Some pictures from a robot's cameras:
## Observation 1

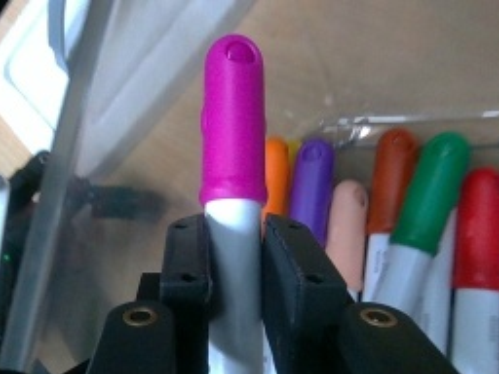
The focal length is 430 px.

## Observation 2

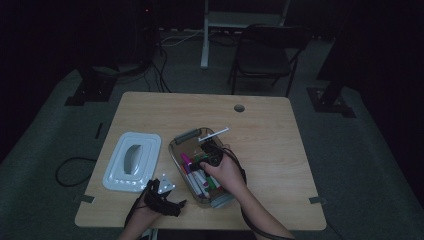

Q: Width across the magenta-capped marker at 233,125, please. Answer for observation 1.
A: 0.016 meters
